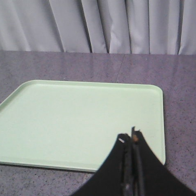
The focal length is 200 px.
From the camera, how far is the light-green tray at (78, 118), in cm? The camera is 43.2 cm from the light-green tray at (78, 118).
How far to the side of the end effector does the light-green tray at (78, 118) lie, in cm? Approximately 10.7 cm to the left.
